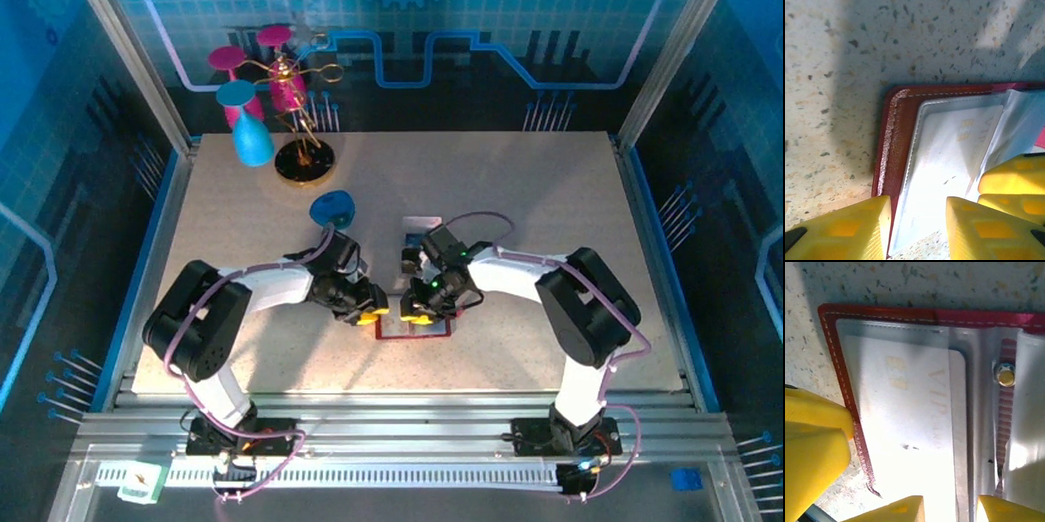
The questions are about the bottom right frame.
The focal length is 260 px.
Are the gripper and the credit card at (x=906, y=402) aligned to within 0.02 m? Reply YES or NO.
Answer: NO
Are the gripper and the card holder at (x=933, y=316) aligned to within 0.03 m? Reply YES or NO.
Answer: NO
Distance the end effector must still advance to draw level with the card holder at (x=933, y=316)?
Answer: Around 12 mm
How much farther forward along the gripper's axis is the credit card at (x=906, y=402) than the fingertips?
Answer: Around 18 mm
